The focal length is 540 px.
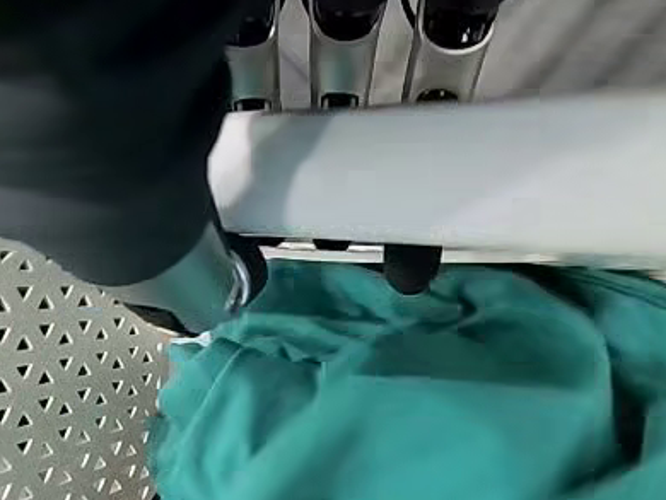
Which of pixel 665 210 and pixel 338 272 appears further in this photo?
pixel 338 272

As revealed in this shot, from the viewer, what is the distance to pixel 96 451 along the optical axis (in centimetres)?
22.1

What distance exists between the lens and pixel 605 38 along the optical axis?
0.647 meters

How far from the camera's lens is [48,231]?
6.9 centimetres

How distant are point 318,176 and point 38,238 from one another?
0.143ft

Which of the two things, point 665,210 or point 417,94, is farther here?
point 417,94

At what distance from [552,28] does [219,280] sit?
70.2cm

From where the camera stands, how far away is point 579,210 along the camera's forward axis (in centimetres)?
7.9

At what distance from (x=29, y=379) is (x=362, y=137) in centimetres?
17.1

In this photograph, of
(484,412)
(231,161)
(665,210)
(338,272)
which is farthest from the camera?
(338,272)

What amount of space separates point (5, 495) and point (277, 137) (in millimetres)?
189

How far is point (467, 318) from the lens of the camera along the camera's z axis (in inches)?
6.02

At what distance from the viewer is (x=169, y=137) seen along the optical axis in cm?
6.5

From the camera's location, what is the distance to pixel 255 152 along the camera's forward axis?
3.75 inches

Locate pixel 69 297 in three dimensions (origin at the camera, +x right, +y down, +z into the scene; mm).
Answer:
(-101, 18, 199)

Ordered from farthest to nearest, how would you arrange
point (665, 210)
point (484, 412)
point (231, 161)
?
point (484, 412)
point (231, 161)
point (665, 210)

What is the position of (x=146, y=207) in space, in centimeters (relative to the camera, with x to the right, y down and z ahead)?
(-2.4, -0.6, 6.9)

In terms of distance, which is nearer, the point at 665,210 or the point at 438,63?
the point at 665,210

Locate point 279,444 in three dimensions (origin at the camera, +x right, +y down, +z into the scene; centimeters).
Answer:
(-1.4, 5.2, 13.9)

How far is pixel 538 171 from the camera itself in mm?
79

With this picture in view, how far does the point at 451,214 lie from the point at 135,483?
221mm

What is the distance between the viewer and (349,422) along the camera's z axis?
0.441 ft

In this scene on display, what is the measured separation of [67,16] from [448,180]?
0.055 m
